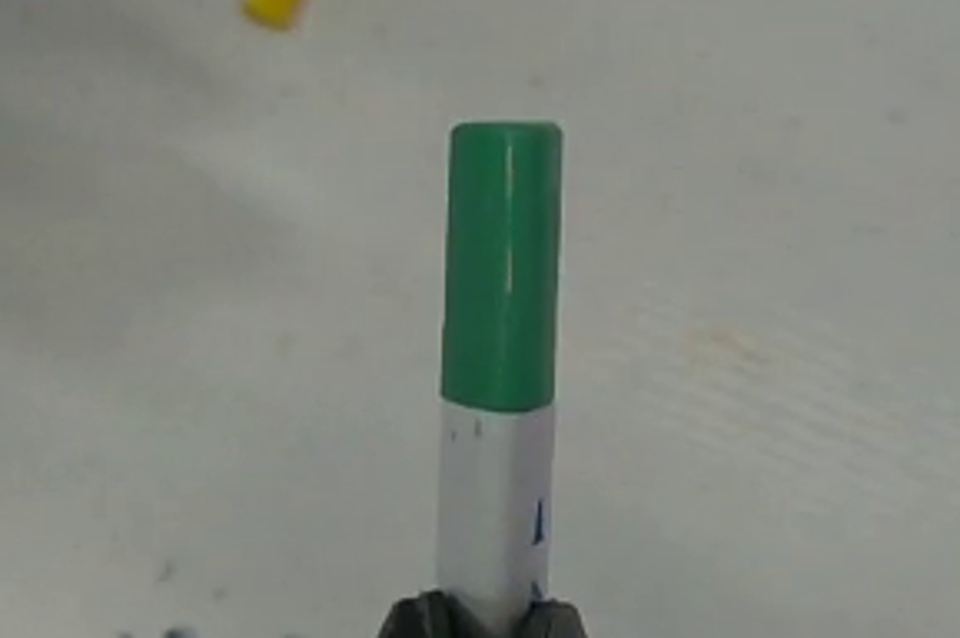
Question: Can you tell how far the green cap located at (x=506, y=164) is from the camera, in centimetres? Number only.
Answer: 13.3

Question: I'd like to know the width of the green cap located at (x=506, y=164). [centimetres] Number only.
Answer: 1.2

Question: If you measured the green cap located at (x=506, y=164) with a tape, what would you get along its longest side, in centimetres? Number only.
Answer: 2.9

